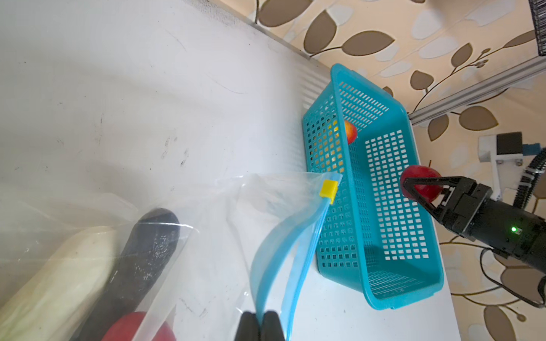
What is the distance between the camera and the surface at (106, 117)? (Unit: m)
0.275
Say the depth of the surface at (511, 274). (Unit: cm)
70.4
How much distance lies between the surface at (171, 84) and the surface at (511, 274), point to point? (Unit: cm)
93.0
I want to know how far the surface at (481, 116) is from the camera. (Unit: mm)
806
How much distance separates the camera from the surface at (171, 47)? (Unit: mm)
356
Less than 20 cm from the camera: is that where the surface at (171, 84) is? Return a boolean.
false
